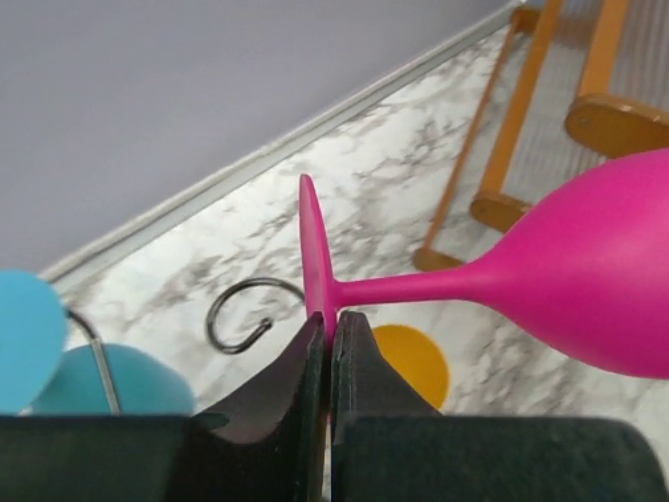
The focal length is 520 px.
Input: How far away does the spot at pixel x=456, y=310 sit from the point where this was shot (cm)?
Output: 59.6 cm
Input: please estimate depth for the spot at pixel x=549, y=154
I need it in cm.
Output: 70.5 cm
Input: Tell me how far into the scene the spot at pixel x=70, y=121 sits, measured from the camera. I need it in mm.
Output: 520 mm
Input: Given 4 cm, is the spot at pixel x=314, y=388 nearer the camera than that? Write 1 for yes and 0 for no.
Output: 0
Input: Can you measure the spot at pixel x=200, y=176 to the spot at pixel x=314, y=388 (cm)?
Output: 63.5 cm
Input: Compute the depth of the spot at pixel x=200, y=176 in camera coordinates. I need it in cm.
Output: 69.3 cm
